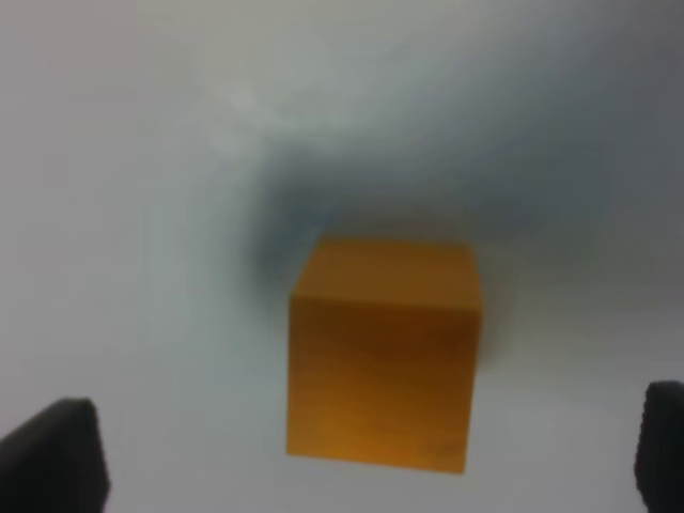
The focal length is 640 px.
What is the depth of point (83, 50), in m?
0.160
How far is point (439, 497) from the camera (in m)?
0.187
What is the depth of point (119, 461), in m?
0.198
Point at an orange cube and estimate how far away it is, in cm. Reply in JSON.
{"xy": [385, 354], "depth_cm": 13.7}
